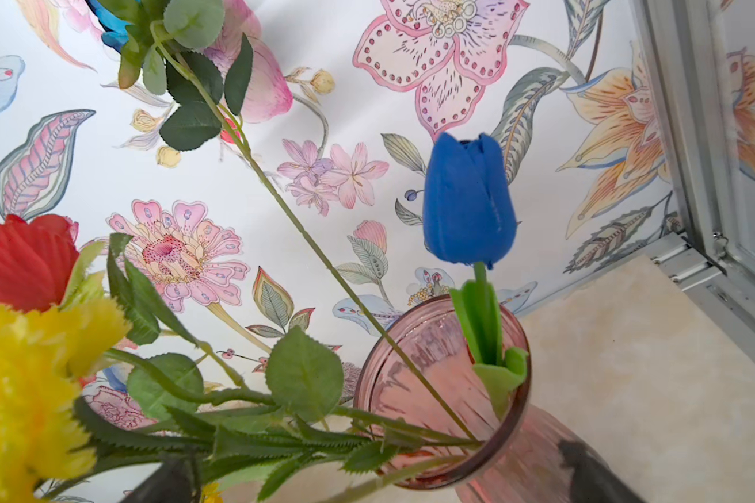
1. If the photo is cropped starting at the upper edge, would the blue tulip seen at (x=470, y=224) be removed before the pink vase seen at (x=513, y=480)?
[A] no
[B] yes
[B] yes
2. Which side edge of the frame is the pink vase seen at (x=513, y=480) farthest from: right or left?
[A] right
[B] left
[B] left
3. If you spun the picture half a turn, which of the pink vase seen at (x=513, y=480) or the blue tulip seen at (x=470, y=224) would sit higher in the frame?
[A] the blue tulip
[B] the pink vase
[B] the pink vase
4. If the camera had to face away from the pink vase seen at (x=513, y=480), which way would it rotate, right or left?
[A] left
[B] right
[A] left
